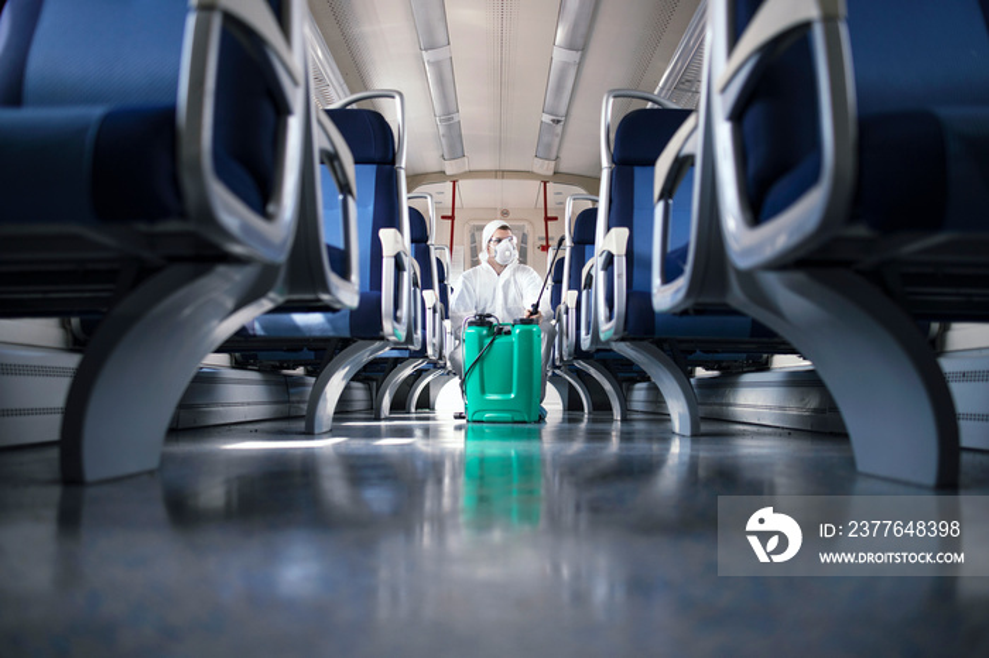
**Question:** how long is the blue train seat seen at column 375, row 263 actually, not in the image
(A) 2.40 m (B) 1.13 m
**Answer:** (B) 1.13 m

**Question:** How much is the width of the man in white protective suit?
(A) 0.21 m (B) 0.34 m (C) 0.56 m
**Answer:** (C) 0.56 m

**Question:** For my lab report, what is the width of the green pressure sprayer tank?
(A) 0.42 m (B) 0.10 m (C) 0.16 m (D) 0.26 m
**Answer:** (A) 0.42 m

